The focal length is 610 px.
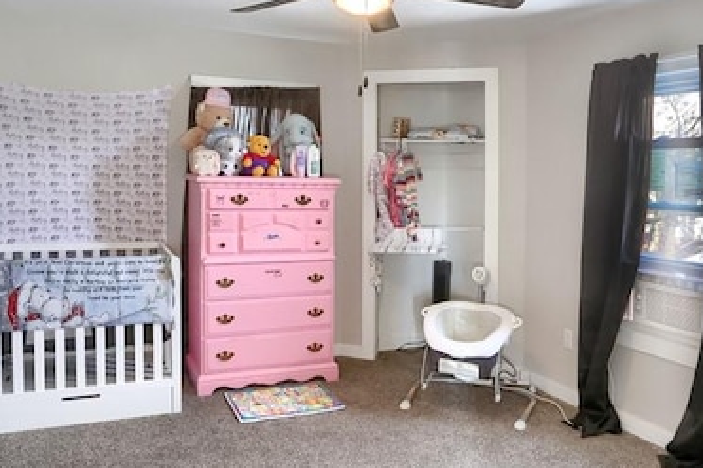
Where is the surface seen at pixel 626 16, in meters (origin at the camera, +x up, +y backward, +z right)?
(1.14, -3.16, 1.43)

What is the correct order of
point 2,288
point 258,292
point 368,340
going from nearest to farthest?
point 2,288 → point 258,292 → point 368,340

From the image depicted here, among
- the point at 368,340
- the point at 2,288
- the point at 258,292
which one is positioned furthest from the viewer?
the point at 368,340

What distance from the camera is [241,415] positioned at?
327cm

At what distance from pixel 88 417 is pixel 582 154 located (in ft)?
9.84

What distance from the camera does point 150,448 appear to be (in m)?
2.91

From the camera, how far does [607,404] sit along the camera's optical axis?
3325 mm

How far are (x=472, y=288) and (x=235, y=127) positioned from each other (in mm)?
2042

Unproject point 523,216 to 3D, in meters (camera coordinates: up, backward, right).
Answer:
(0.12, -3.94, 1.09)

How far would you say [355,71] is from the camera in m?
4.20

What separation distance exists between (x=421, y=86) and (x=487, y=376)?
2.12 meters

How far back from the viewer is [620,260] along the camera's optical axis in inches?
125

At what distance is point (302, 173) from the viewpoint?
372 centimetres

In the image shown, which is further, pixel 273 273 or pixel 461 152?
pixel 461 152

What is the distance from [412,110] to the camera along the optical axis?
4.45 m

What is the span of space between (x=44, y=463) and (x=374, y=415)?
63.0 inches

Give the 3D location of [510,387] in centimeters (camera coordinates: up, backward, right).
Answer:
(-91, -381, 95)

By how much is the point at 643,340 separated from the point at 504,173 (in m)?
1.29

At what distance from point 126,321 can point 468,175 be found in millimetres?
2548

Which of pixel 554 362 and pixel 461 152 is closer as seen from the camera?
pixel 554 362

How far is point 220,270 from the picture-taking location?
3545 millimetres

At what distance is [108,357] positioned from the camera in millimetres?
3647

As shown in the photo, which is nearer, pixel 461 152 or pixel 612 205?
pixel 612 205
